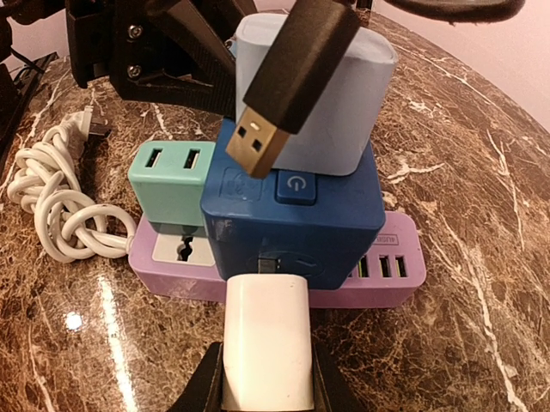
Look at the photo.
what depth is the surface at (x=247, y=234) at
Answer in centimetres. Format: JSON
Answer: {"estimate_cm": 9}
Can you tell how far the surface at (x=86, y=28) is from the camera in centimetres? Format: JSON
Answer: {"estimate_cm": 10}
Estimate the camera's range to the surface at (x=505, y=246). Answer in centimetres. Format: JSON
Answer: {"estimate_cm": 18}
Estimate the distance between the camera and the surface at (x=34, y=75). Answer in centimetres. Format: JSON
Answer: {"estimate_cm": 35}
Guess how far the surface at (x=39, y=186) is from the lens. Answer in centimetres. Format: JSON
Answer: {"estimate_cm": 17}
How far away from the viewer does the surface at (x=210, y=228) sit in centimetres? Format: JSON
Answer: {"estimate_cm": 9}
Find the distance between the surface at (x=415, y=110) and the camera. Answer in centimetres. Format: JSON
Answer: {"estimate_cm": 29}
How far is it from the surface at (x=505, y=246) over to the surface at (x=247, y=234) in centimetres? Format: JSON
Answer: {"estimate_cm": 22}
